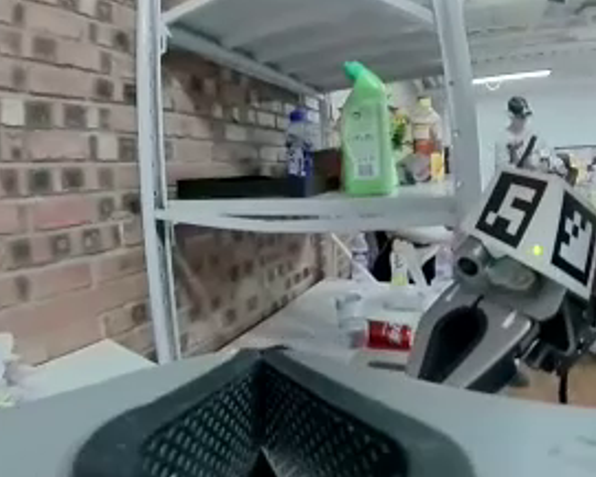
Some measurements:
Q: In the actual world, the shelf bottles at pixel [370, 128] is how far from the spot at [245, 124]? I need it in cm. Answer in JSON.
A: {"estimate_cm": 57.7}
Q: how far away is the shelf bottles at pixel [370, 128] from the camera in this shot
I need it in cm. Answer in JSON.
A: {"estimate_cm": 53.0}
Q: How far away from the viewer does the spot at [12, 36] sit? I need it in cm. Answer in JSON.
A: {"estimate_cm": 37.8}
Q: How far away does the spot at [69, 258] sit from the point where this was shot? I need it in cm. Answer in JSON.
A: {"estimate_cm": 53.6}
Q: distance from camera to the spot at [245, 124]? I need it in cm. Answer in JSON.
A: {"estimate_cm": 99.7}
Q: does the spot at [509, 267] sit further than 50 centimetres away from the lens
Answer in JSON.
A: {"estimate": false}
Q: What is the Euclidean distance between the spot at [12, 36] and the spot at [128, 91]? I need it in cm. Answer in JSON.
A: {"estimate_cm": 26.7}
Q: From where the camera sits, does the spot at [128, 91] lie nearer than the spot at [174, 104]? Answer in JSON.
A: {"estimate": true}
